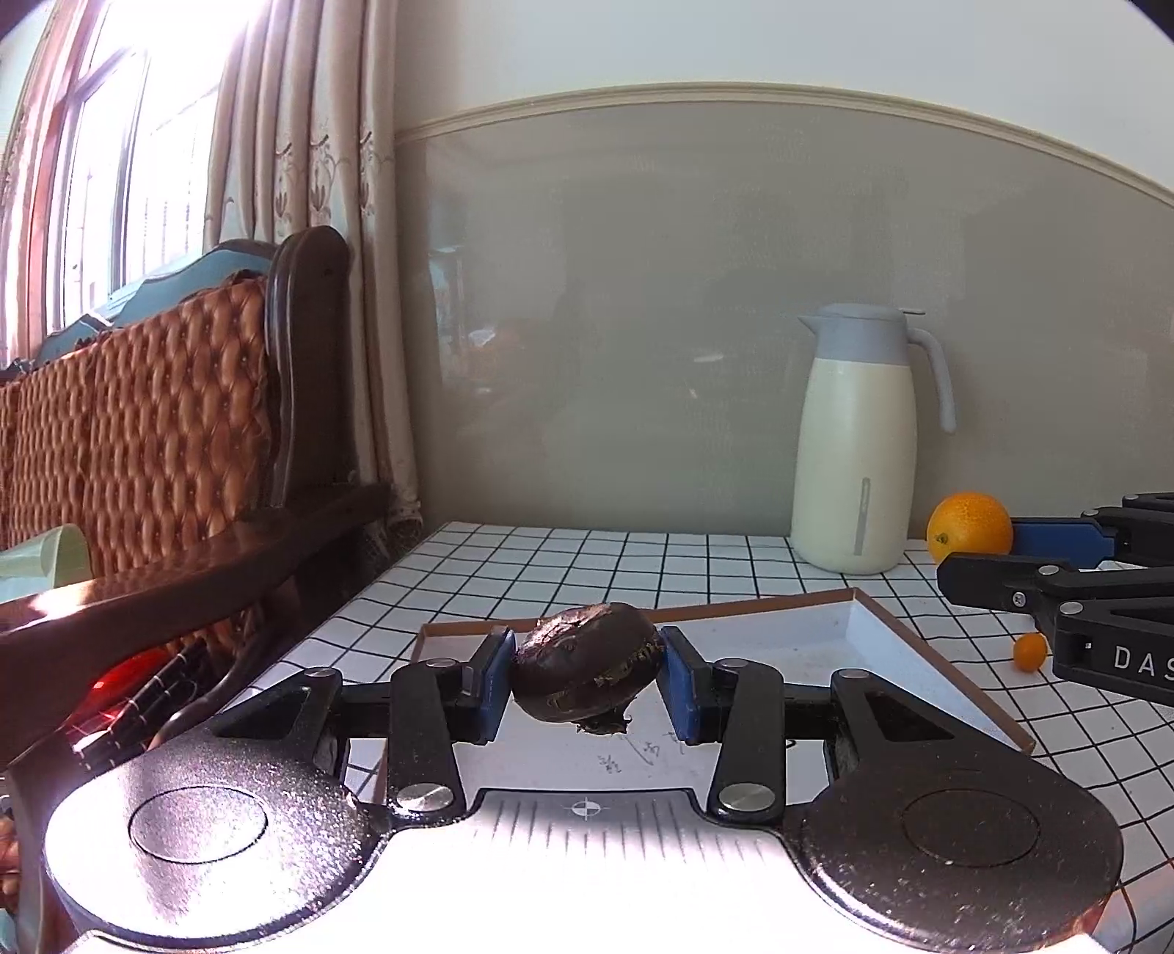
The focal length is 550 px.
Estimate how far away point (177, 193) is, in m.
0.826
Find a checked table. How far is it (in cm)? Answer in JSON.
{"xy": [514, 558], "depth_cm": 59.4}
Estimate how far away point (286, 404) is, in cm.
55.5
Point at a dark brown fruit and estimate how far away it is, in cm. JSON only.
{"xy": [588, 672], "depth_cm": 12.0}
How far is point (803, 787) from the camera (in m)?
0.253
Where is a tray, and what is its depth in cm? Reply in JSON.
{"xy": [881, 624], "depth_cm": 35.5}
